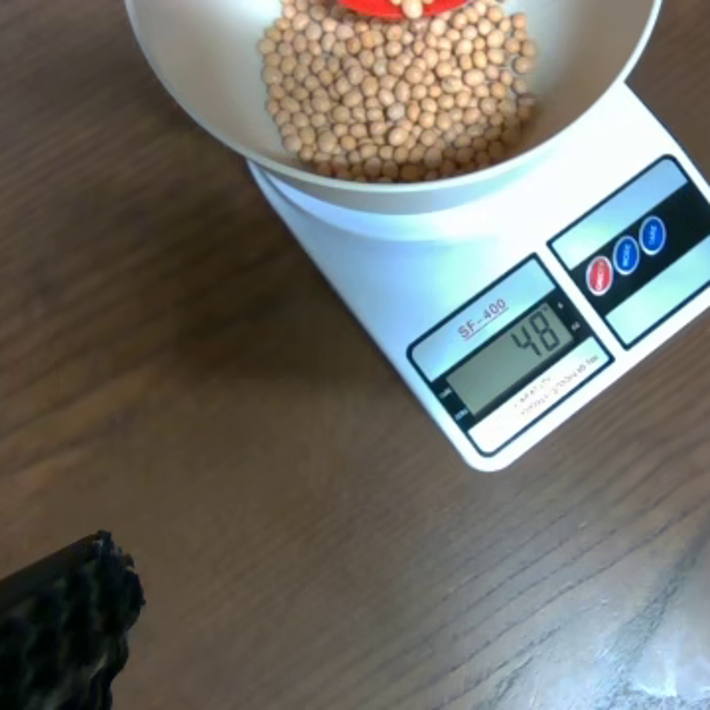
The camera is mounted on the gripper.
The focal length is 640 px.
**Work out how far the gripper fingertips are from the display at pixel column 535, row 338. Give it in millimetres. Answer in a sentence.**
The gap between the jaw tips and the display at pixel column 535, row 338 is about 174 millimetres.

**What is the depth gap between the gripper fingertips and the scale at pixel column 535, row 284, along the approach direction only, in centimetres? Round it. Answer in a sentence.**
The forward distance from the fingertips along the tool axis to the scale at pixel column 535, row 284 is 18 centimetres.

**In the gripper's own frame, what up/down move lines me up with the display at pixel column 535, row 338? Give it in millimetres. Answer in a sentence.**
The gripper's vertical error to the display at pixel column 535, row 338, expressed in its own frame, is 35 millimetres down.

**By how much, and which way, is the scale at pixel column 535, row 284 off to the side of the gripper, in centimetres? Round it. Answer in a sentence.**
Taken left-right from the claw, the scale at pixel column 535, row 284 is located 4 centimetres right.

